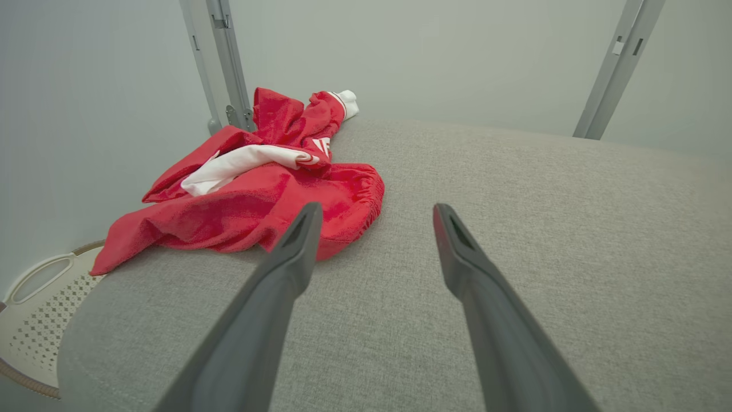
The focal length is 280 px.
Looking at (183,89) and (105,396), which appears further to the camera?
(183,89)

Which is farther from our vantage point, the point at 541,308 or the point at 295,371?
the point at 541,308

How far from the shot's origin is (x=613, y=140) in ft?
2.32

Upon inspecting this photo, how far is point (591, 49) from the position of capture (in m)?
0.61

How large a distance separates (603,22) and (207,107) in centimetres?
100.0

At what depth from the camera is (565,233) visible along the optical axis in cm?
25.1

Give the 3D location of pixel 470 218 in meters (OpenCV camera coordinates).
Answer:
(0.101, 0.021, 0.269)

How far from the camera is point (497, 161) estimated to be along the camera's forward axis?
35.8 cm

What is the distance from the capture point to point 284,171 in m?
0.23

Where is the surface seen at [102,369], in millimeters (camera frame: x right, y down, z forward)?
(-178, 116, 176)

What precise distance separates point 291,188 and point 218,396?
17.7cm

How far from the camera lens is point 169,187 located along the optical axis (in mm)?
318

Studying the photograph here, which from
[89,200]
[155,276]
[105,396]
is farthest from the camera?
[89,200]

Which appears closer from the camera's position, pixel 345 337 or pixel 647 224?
pixel 345 337

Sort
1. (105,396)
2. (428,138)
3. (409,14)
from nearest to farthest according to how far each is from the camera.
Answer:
(105,396) → (428,138) → (409,14)

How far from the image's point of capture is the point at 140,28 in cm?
57.4

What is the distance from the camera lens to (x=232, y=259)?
0.24 meters

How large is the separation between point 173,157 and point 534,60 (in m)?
0.93

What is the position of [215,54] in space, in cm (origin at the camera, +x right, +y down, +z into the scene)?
(-43.6, -41.3, 79.2)

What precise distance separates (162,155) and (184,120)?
0.368ft

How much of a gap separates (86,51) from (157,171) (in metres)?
0.28

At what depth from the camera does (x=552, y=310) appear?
0.649ft

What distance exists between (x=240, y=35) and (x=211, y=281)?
830 millimetres
